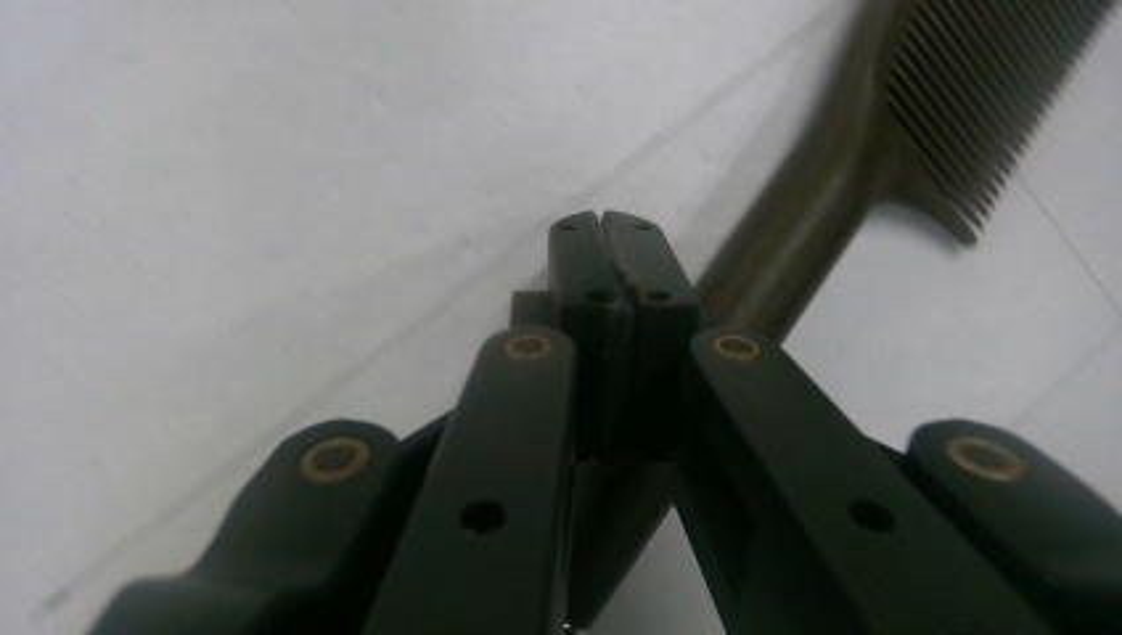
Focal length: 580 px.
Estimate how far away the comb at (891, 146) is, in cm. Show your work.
Physical span ≈ 4.3 cm
Endpoints: (822, 105), (990, 205)
Apparent span = sqrt((990 - 822)^2 + (205 - 105)^2) = 196 px
Distance from the camera = focal length * physical span / apparent span = 580 * 4.3 / 196 = 12.7 cm
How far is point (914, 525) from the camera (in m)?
0.052
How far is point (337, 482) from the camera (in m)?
0.059
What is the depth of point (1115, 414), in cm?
12.3
